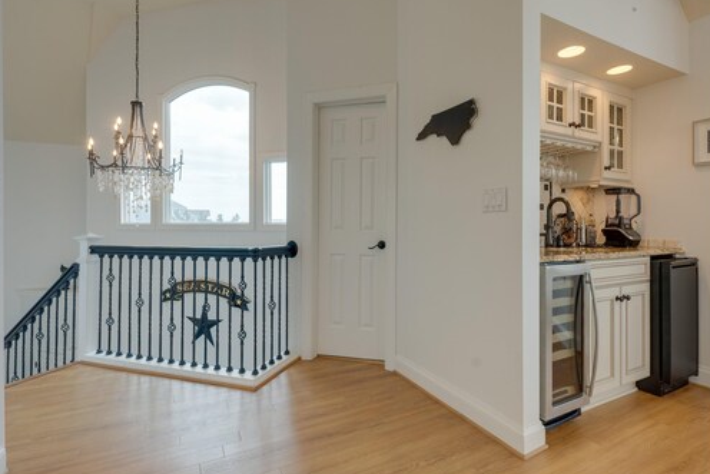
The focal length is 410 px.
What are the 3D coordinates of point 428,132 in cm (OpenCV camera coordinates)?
(49, -68, 269)

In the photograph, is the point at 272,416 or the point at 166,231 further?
the point at 166,231

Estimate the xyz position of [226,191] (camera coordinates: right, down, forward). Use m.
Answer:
(-1.73, -0.62, 5.76)

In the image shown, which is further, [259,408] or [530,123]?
[259,408]

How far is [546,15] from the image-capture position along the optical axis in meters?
2.06

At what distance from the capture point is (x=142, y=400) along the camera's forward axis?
2.64 m

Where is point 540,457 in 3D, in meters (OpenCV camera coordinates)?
(0.88, 1.04, 1.87)

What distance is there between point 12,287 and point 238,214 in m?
3.45

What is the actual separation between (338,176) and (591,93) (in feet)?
6.52

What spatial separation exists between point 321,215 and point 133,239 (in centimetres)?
380

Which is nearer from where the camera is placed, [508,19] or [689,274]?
[508,19]

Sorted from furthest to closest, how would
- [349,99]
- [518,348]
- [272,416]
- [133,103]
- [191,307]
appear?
[191,307]
[133,103]
[349,99]
[272,416]
[518,348]

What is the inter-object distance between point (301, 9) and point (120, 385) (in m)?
3.19

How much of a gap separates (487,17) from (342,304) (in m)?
2.28

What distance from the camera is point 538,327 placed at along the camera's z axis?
201 cm

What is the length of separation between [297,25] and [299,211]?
61.2 inches

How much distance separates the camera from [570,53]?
253cm

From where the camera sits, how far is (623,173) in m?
3.09

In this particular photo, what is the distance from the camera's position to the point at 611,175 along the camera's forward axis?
3.01 metres

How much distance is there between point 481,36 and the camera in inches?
86.8

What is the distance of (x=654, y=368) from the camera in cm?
258

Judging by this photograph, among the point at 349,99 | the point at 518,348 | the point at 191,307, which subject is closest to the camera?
the point at 518,348

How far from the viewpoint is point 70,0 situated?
555cm
